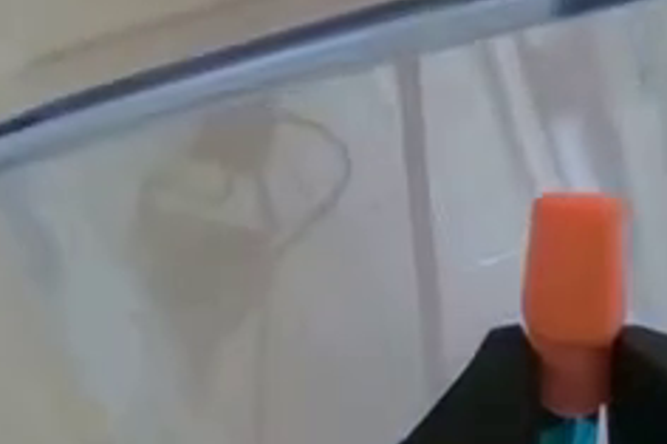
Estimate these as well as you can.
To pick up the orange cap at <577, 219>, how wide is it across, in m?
Side to side, the width of the orange cap at <577, 219> is about 0.010 m.

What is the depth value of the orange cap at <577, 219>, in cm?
The z-distance from the camera to the orange cap at <577, 219> is 9.5 cm.

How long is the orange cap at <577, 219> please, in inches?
The length of the orange cap at <577, 219> is about 0.9 in.

